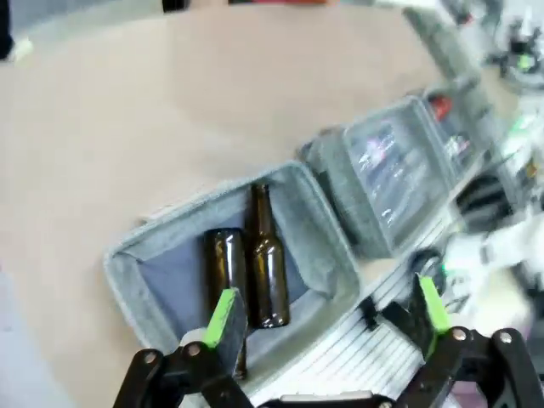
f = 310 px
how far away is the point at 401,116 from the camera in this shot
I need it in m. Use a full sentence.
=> The camera is separated from the point at 401,116 by 0.610 meters.
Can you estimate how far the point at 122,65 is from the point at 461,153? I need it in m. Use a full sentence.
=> As the crow flies, the point at 461,153 to the point at 122,65 is 0.843 meters.
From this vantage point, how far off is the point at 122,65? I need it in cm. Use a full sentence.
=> The depth of the point at 122,65 is 39.9 centimeters.
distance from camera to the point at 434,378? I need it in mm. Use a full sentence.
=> The point at 434,378 has a depth from the camera of 70 millimeters.
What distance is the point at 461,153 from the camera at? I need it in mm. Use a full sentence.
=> The estimated depth of the point at 461,153 from the camera is 751 millimeters.
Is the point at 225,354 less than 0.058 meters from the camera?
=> no
